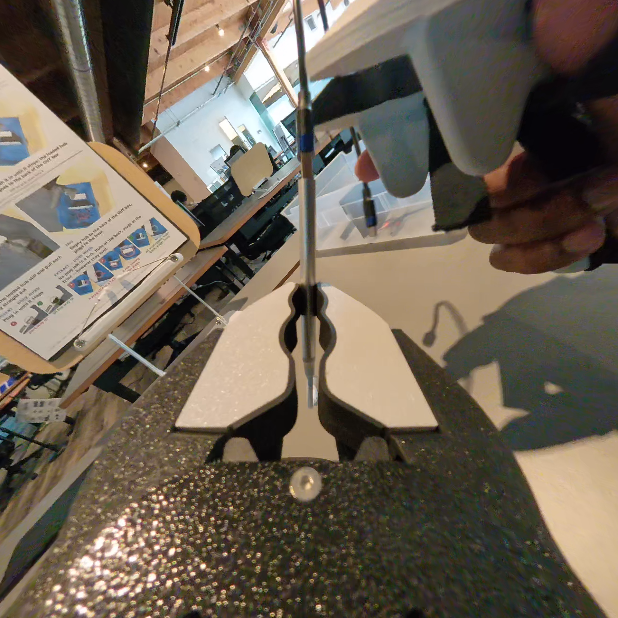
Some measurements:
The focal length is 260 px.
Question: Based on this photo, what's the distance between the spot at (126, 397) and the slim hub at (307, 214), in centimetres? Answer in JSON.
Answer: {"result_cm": 212.9}

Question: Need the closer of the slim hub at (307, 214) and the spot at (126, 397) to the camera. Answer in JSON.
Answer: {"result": "slim hub at (307, 214)"}

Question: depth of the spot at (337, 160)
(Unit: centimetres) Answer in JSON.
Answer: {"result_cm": 54.0}

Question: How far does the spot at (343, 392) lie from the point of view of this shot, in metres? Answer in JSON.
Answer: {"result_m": 0.071}

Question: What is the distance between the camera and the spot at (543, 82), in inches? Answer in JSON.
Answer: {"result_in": 3.2}

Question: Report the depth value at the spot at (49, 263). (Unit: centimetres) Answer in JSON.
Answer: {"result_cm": 39.7}

